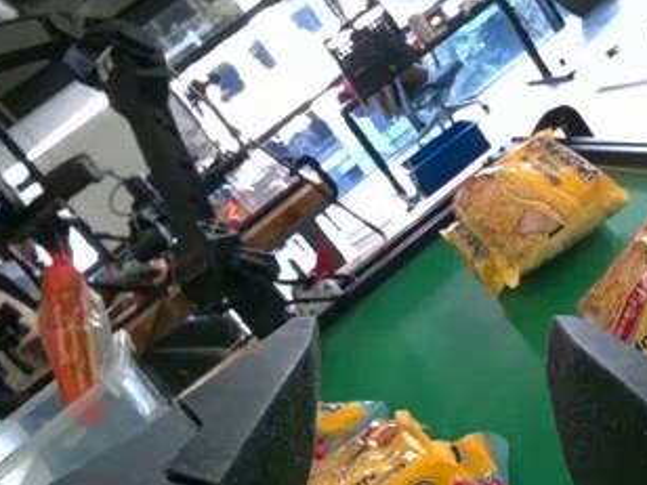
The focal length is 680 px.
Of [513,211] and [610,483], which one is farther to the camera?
[513,211]

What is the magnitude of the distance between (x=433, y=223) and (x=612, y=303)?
0.49 m

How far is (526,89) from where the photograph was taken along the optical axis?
3.76 m

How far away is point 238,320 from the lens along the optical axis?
0.84m

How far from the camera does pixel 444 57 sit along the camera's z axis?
3787 millimetres

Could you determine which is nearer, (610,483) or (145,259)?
(610,483)

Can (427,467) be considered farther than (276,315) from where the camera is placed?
No

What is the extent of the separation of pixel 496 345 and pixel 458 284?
0.518 feet

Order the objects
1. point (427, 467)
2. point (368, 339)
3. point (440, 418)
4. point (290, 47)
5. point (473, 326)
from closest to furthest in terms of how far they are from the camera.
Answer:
point (427, 467) → point (440, 418) → point (473, 326) → point (368, 339) → point (290, 47)

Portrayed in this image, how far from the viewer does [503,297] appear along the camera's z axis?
583 mm

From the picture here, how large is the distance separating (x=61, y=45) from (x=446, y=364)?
54.1 cm

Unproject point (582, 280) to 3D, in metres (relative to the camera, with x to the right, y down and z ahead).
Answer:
(0.199, 0.029, 0.512)

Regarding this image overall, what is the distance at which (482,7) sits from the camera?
3805mm

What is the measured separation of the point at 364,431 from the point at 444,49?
11.958ft

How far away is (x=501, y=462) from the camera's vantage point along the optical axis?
0.37 m

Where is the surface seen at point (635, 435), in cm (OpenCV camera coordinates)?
(3.6, 2.2, 7.7)

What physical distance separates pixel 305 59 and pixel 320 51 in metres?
0.10

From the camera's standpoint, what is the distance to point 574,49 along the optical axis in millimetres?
3834

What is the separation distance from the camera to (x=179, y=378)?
83.7 cm

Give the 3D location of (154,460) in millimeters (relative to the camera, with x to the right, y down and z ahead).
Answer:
(-16, 20, 66)

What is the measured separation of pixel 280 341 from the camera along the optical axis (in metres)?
0.10

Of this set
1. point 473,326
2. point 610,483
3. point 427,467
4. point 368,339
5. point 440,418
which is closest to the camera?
point 610,483

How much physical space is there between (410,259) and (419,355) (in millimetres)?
273
